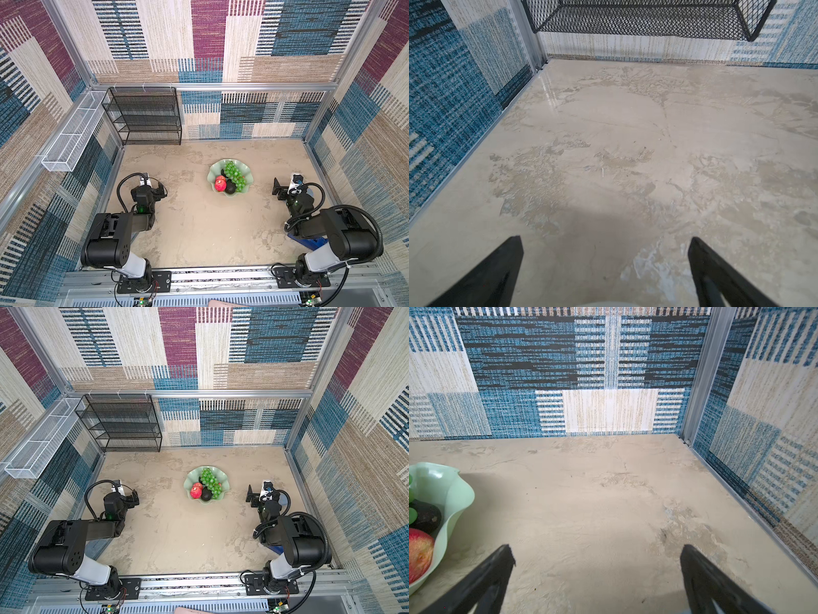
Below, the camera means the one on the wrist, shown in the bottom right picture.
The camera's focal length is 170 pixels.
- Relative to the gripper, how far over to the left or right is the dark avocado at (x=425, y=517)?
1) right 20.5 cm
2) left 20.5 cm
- 2
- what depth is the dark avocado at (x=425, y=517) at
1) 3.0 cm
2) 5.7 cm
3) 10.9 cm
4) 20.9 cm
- 4
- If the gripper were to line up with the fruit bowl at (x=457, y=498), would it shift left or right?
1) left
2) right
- 1
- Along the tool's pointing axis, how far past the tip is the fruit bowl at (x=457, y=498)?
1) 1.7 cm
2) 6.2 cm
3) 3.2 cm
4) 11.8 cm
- 4
